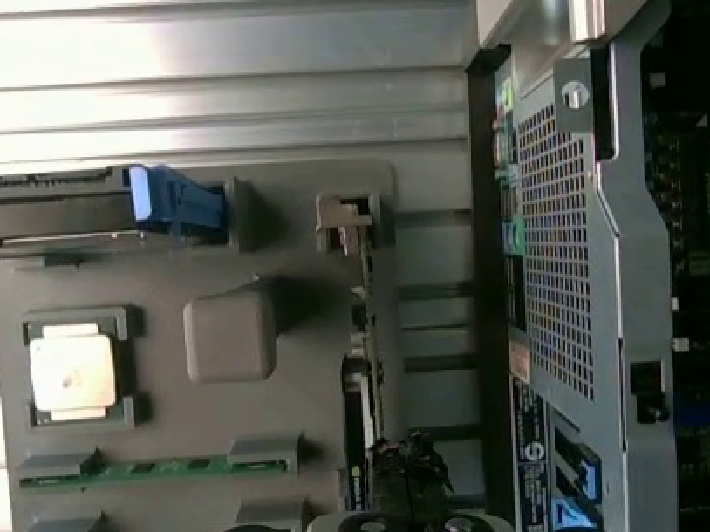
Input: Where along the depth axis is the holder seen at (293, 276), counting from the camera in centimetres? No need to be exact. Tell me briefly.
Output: It's about 37cm away.
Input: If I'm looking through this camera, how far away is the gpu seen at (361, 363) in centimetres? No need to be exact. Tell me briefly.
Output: Roughly 31cm.
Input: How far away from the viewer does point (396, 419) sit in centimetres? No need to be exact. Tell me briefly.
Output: Point (396, 419) sits about 38cm away.
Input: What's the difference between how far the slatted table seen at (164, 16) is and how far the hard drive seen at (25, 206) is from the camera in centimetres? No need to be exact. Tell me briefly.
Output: Approximately 15cm.
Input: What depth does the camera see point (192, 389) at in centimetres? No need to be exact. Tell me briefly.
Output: About 37cm.
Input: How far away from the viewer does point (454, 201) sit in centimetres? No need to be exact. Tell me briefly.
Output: Its depth is about 38cm.
